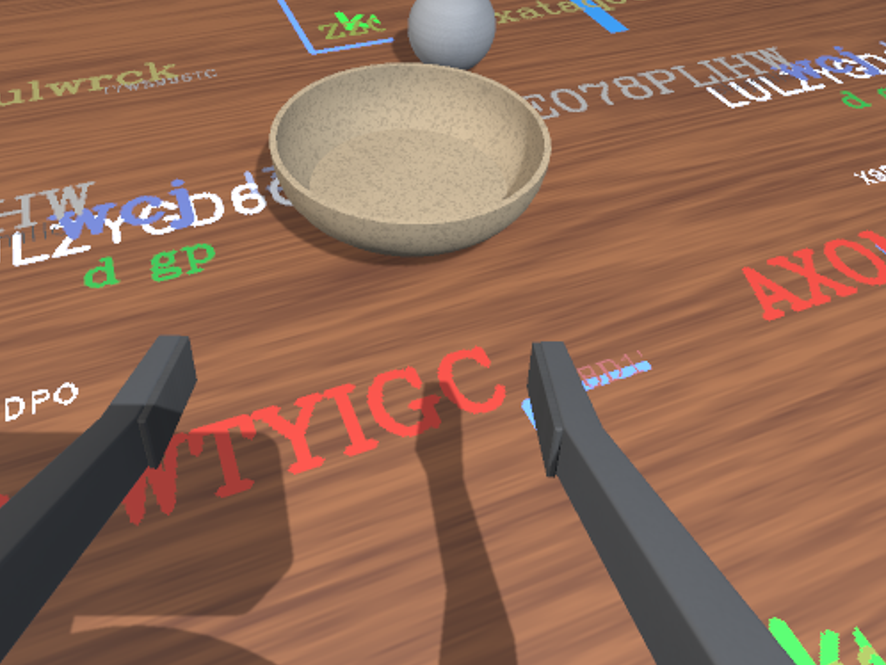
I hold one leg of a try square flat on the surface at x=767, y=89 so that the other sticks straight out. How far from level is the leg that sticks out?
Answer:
90 deg
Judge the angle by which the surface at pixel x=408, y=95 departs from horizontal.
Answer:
69 deg
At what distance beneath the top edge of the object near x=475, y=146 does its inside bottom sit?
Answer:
2 cm
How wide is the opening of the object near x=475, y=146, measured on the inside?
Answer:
9 cm
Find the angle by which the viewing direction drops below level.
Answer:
50 deg
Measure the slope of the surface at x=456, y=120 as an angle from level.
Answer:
52 deg
